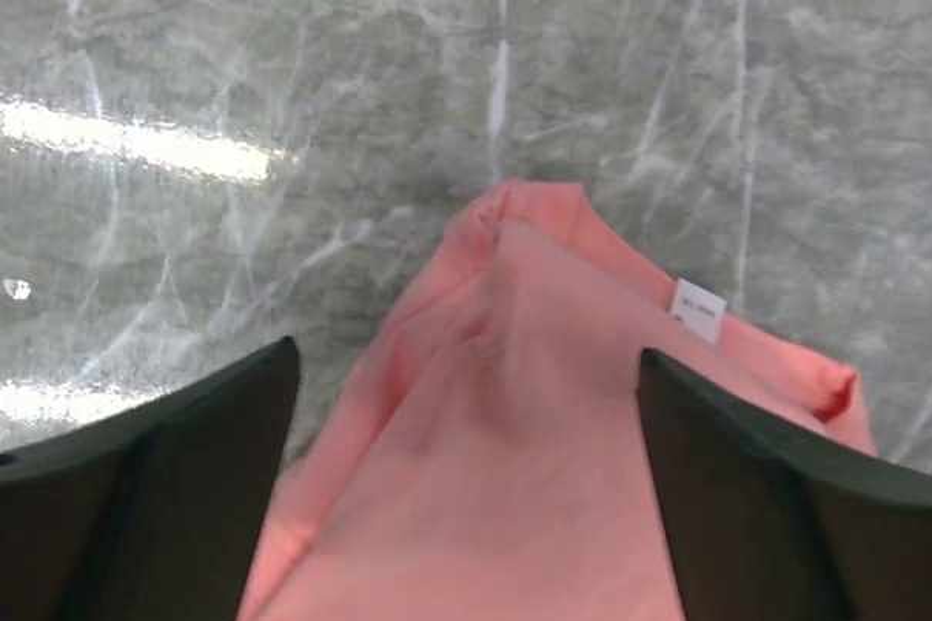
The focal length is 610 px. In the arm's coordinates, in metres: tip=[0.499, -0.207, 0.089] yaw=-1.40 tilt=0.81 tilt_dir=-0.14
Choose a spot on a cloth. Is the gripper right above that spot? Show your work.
Cloth: at (524, 453)
Spot straight below the gripper: (443, 338)
Offset right in the picture ~ 0.028 m
Offset up in the picture ~ -0.039 m
Picture right, in the arm's axes = (cos(yaw), sin(yaw)) = (cos(-1.40), sin(-1.40)) = (0.170, -0.985)
Picture up, in the arm's axes = (-sin(yaw), cos(yaw)) = (0.985, 0.170)
Move = offset right * picture right + offset up * picture up = 0.028 * (0.170, -0.985) + (-0.039) * (0.985, 0.170) = (-0.034, -0.034) m
New position = tip + move = (0.499, -0.207) + (-0.034, -0.034) = (0.465, -0.241) m
Length of the move = sqrt((-0.034)**2 + (-0.034)**2) = 0.048 m
Lined up (within 0.02 m)? 0.048 >= 0.02, so no
